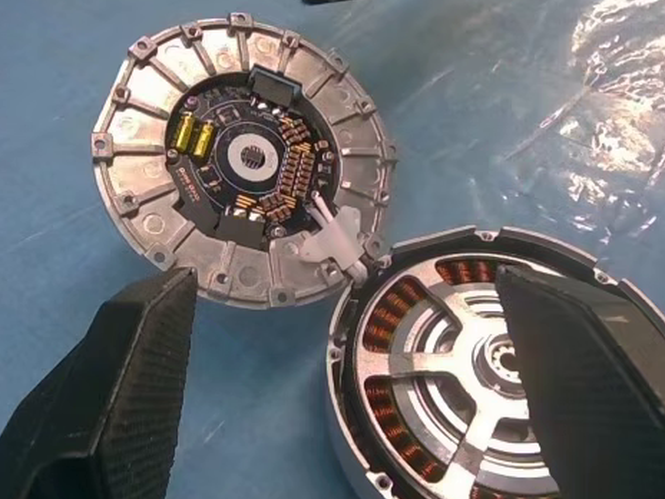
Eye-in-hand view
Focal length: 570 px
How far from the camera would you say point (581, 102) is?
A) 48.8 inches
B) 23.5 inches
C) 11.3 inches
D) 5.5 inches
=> C
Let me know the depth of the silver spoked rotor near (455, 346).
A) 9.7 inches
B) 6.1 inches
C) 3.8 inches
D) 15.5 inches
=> B
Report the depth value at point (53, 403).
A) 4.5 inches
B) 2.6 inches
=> B
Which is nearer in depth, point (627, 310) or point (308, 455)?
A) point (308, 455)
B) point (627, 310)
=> B
